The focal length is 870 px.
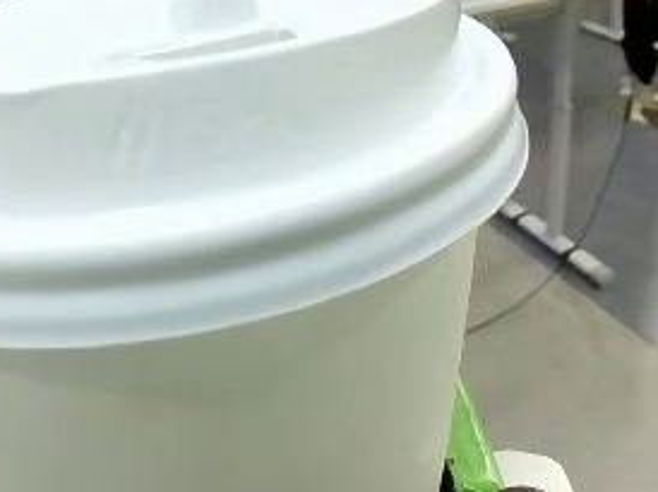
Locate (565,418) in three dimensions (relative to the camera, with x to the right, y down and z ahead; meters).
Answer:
(0.569, 0.411, 2.017)

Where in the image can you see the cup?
(164, 291)

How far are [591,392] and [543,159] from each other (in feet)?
4.303

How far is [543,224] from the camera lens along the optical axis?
8.956ft

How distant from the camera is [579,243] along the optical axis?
2.675 meters

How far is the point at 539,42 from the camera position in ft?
13.970

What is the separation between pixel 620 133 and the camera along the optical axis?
3355 mm

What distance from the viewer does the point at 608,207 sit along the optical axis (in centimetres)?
286.2

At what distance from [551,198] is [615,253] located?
0.272 meters

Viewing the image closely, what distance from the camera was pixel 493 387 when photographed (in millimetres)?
2139

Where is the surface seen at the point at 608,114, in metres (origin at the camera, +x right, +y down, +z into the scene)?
(1.176, -0.521, 3.505)

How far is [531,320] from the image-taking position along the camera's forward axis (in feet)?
7.736

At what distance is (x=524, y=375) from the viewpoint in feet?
7.106
